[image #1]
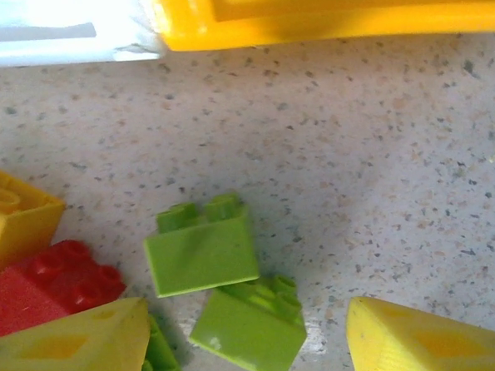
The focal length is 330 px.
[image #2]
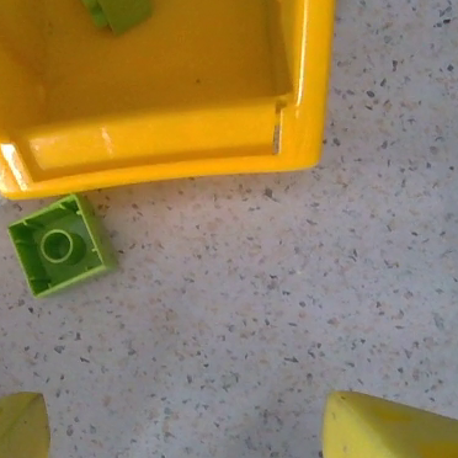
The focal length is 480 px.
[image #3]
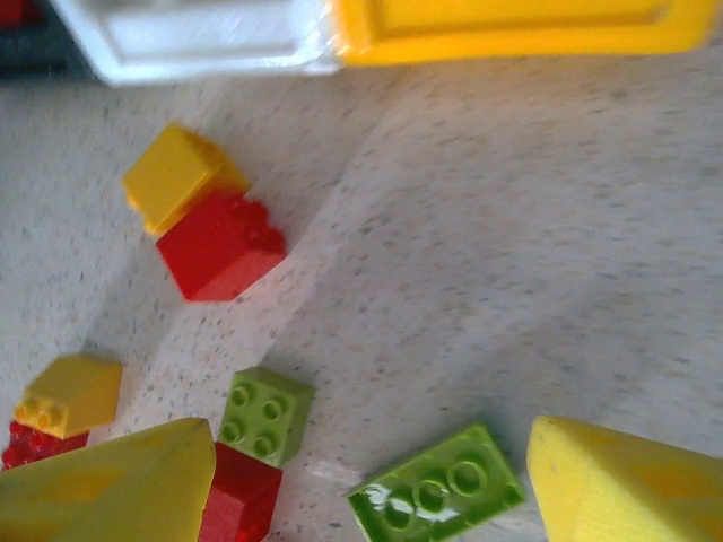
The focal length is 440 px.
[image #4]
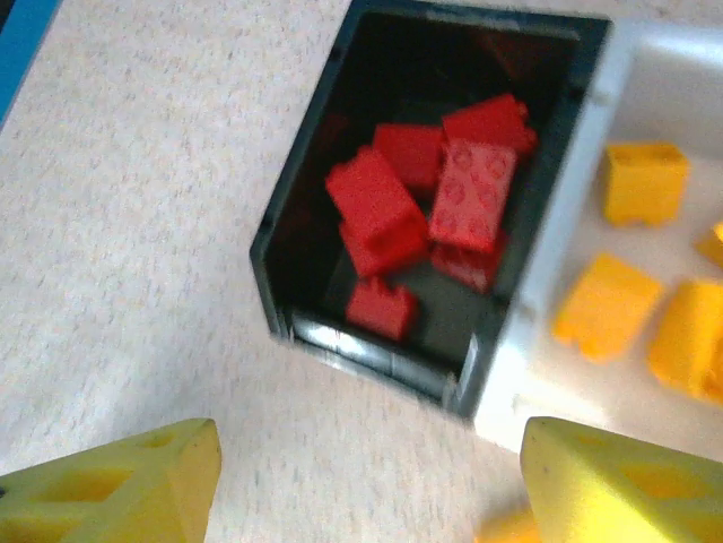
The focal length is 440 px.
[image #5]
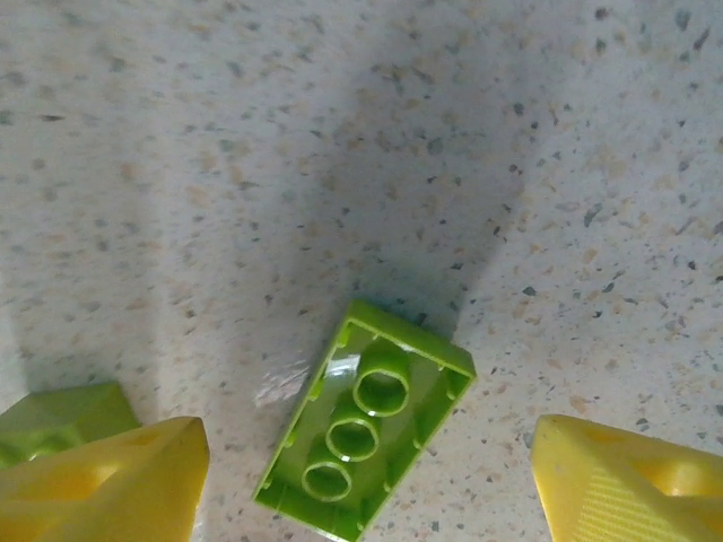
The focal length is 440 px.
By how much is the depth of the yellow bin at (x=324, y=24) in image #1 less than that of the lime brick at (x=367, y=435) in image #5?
2.4 cm
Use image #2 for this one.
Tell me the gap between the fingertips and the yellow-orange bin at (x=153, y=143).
~10.3 cm
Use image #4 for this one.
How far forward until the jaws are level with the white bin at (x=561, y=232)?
~9.1 cm
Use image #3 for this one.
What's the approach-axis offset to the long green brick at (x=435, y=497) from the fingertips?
~4.7 cm
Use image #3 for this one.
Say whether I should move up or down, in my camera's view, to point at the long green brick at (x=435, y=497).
Down
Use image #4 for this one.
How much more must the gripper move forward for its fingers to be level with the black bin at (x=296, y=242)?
~14.5 cm
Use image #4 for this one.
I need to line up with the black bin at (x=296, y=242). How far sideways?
Left: 3.7 cm
